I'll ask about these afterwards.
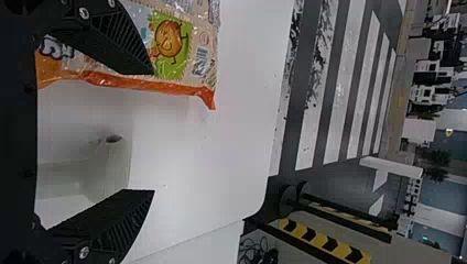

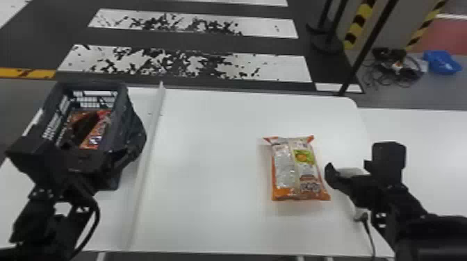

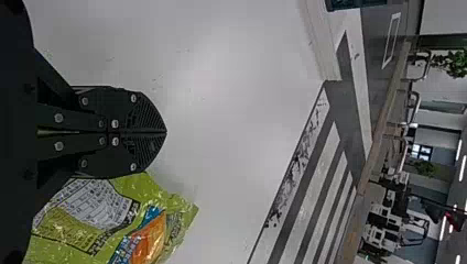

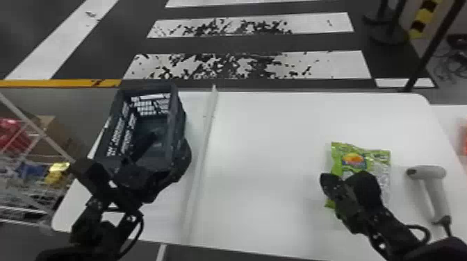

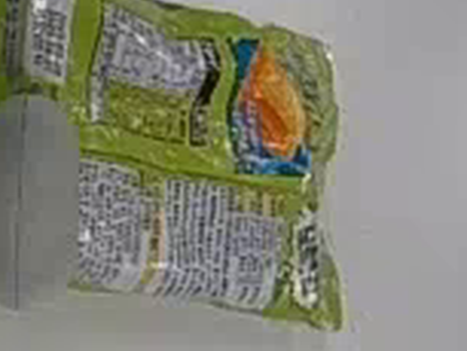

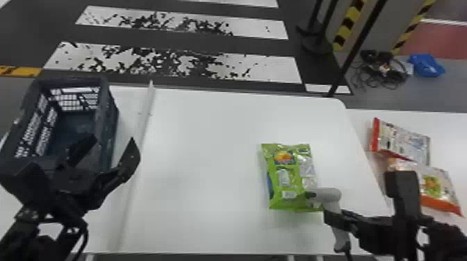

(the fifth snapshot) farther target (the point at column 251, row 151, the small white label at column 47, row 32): point at column 251, row 151
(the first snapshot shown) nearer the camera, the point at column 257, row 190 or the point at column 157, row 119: point at column 157, row 119
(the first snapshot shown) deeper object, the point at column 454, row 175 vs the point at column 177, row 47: point at column 454, row 175
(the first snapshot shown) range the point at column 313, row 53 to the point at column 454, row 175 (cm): 1270.9
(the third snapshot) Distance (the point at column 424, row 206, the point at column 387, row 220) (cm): 317.9
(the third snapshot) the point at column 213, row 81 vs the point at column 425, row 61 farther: point at column 425, row 61
